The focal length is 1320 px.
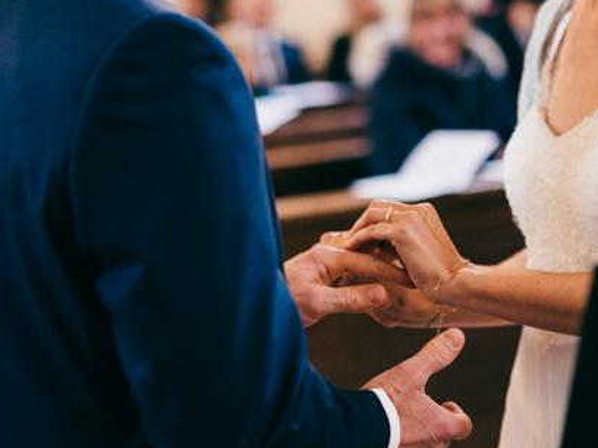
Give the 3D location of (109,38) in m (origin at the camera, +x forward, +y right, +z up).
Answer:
(1.13, -0.16, 0.16)

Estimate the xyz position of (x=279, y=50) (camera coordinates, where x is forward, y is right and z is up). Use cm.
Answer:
(957, -14, 127)

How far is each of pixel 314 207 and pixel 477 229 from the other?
45cm

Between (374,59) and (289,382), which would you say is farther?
(374,59)

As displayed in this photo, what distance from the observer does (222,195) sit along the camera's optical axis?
1.15m

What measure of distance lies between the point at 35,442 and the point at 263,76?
809 centimetres

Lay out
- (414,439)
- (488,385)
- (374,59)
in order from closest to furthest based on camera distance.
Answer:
1. (414,439)
2. (488,385)
3. (374,59)

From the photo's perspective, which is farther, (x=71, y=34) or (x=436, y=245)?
(x=436, y=245)

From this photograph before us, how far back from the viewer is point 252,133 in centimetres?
120

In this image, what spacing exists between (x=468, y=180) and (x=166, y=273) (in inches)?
98.2

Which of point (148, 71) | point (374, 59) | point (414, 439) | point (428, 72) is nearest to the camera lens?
point (148, 71)

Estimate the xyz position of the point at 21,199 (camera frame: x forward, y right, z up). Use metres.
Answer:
(1.16, -0.25, 0.02)

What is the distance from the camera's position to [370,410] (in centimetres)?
133

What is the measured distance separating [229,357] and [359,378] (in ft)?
6.92

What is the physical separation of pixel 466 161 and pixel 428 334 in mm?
676

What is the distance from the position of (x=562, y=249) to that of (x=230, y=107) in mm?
750

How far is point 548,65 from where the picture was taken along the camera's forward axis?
188 centimetres

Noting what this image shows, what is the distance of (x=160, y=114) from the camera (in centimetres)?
113

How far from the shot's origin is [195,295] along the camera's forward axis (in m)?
1.14

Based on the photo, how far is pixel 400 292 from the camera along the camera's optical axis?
1.74 meters

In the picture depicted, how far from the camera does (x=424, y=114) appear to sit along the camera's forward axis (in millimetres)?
5359

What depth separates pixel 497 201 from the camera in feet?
11.2
